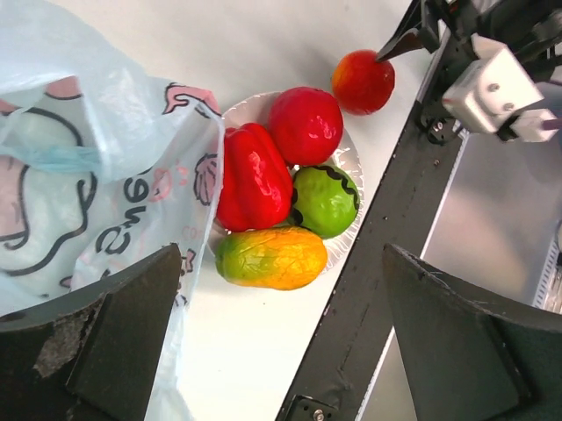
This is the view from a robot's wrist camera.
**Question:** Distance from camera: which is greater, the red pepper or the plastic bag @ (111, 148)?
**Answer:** That's the red pepper.

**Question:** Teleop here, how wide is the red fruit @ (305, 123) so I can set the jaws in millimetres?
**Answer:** About 72 mm across.

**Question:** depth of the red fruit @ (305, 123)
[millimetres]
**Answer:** That's 314 mm.

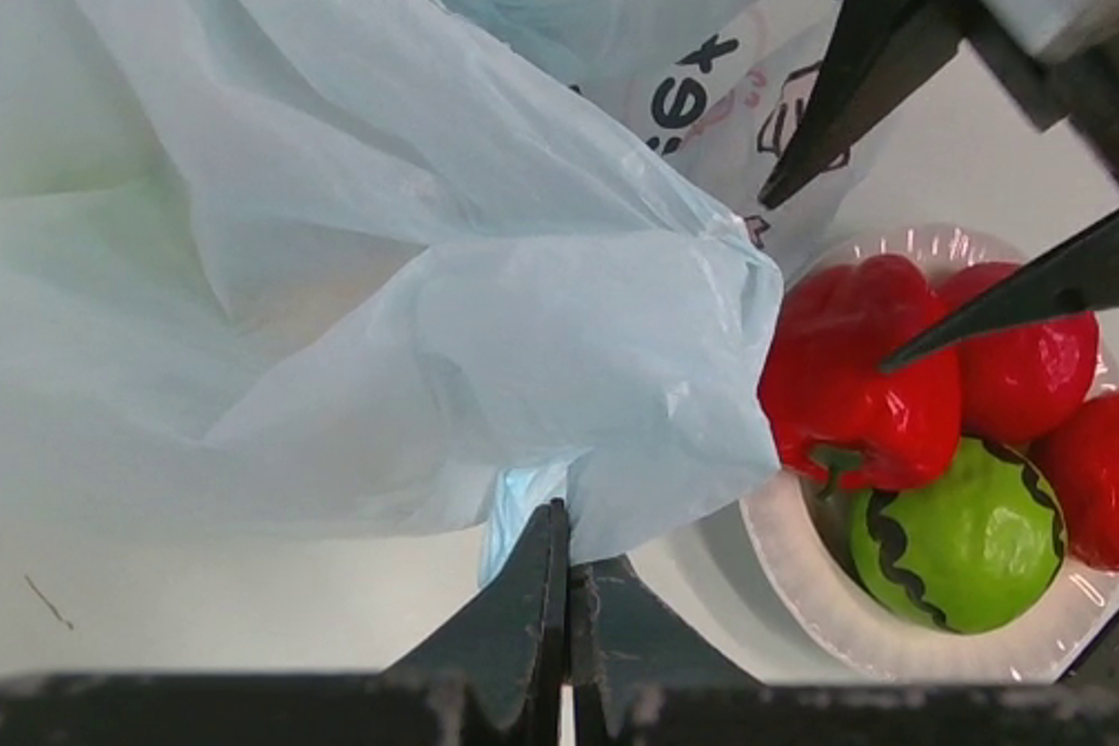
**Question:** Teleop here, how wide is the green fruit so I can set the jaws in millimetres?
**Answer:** About 79 mm across.

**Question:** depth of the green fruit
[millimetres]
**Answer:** That's 324 mm.

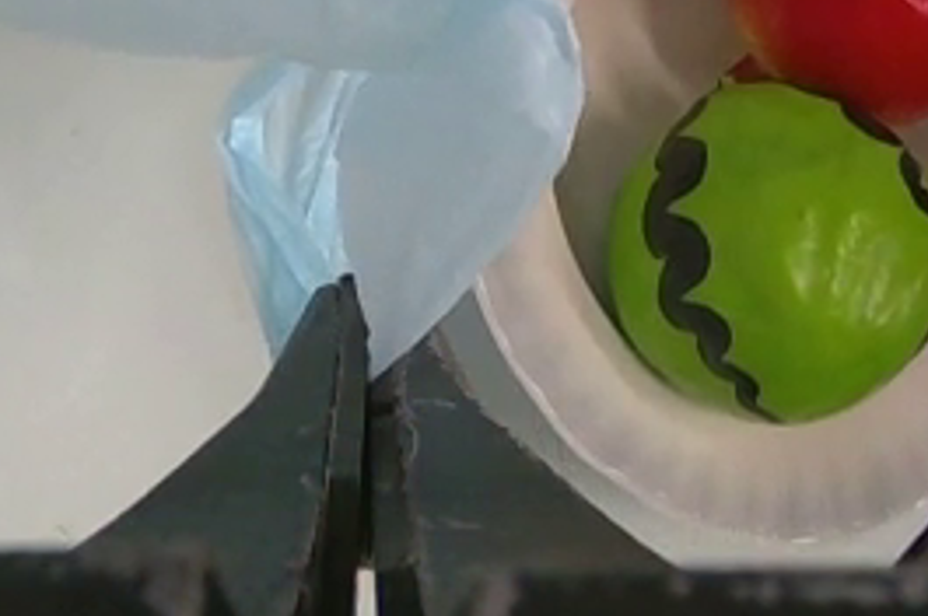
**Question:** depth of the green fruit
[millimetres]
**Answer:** That's 307 mm.

